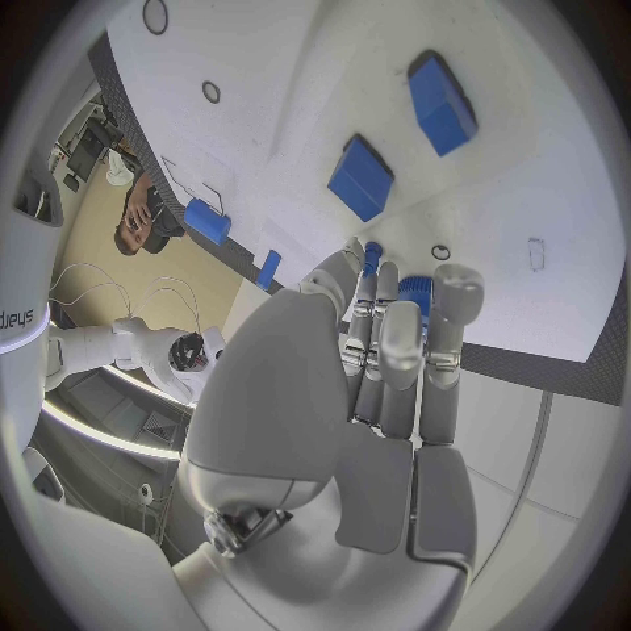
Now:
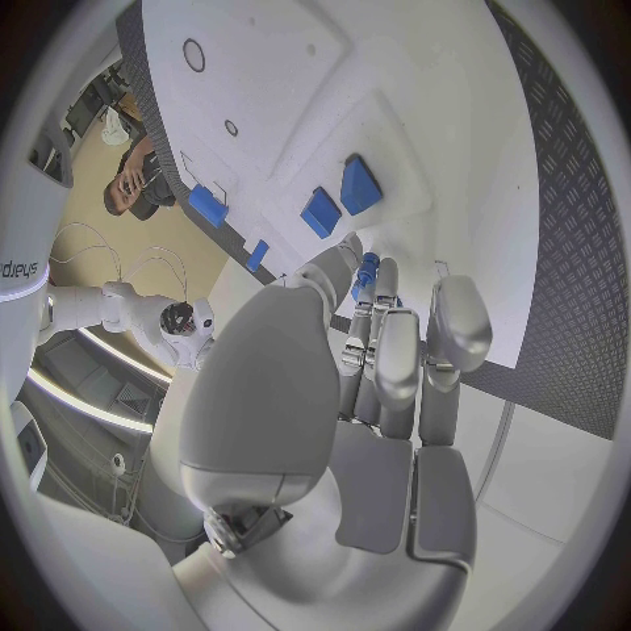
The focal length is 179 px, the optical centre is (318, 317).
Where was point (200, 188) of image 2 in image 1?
[195, 202]
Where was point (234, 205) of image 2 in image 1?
[235, 212]
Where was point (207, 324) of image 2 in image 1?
[219, 355]
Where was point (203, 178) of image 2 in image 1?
[193, 185]
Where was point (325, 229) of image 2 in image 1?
[374, 200]
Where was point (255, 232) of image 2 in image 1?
[263, 241]
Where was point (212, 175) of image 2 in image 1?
[200, 176]
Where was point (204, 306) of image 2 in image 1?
[215, 336]
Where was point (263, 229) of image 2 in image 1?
[272, 235]
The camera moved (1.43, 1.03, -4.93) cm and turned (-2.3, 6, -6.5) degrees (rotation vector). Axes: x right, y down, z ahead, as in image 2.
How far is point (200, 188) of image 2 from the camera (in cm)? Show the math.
Match in image 1: (195, 202)
Lens distortion: too large to triangulate
Depth by eye: about 20.4 cm
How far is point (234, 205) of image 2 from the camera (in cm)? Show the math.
Match in image 1: (235, 212)
Lens distortion: too large to triangulate
Depth by eye: about 22.0 cm
